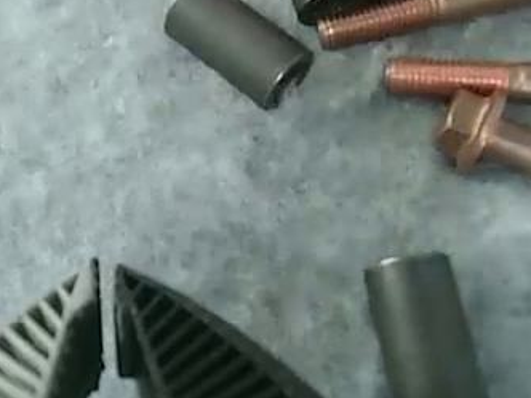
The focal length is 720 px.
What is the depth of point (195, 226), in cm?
16.5
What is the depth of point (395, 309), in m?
0.142
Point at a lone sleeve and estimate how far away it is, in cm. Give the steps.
Pixel: (429, 344)
Endpoints: (383, 357), (471, 333)
Size in the image = sqrt((471 - 383)^2 + (357 - 333)^2) = 91 px
Physical size: about 1.7 cm
Distance from the camera = focal length * physical size / size in the image = 720 * 1.7 / 91 = 13.5 cm
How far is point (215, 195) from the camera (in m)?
0.166
